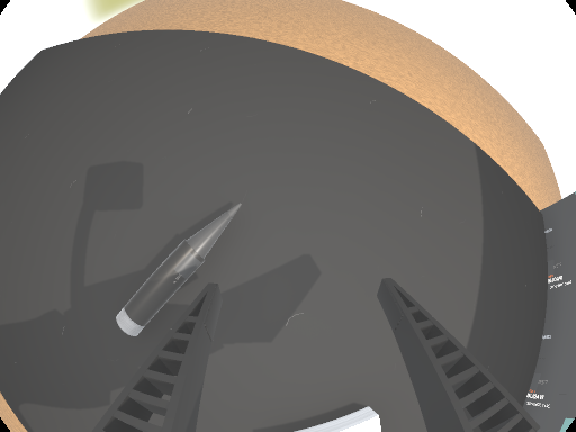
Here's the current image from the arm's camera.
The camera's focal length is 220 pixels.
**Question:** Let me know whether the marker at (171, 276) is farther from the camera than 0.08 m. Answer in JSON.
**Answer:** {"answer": true}

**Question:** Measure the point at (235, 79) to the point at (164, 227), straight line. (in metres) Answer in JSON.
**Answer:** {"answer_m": 0.174}

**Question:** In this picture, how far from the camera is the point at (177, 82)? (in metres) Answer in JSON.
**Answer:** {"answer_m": 0.196}

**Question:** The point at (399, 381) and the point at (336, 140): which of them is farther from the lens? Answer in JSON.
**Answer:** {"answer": "point at (336, 140)"}

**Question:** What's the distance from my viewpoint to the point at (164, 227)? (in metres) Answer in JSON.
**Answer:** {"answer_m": 0.141}

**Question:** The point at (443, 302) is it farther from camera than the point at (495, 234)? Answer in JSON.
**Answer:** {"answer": false}

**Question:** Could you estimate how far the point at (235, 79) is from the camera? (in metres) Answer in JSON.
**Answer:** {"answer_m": 0.204}

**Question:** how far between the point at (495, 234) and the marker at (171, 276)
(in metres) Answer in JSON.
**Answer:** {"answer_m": 0.328}

